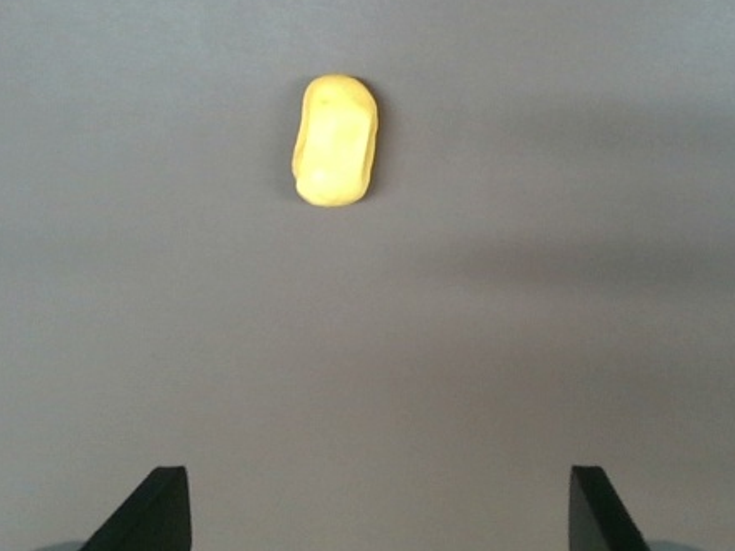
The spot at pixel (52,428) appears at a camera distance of 22.9in.
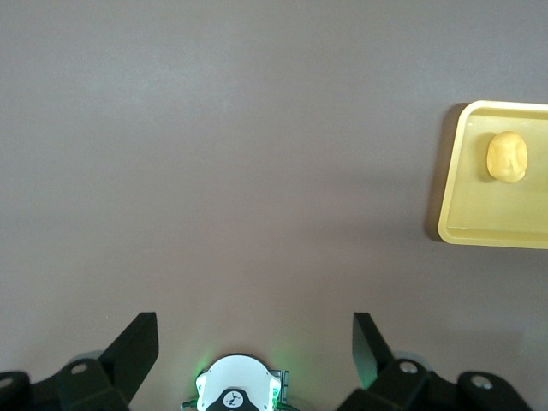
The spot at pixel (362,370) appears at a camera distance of 5.2in.
